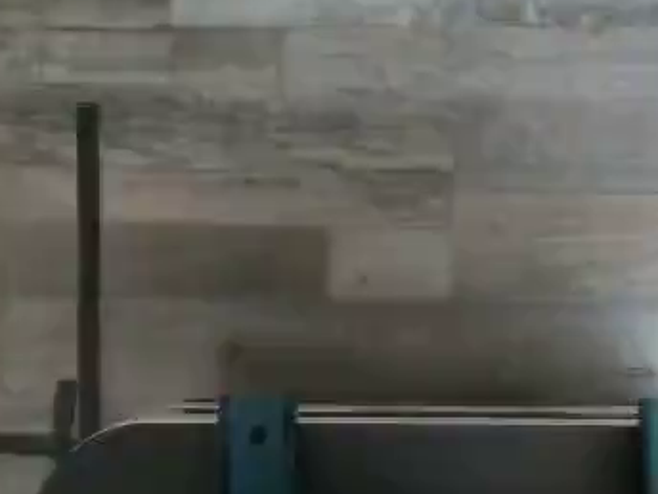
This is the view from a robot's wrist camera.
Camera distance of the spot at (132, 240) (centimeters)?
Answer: 100.7cm
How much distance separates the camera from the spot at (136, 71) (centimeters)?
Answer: 100.9cm
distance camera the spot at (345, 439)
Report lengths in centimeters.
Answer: 64.4cm
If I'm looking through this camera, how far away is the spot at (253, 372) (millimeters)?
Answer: 996mm
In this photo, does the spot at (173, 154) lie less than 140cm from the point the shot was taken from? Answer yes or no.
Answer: Yes
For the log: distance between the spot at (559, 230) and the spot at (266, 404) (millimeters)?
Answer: 452mm
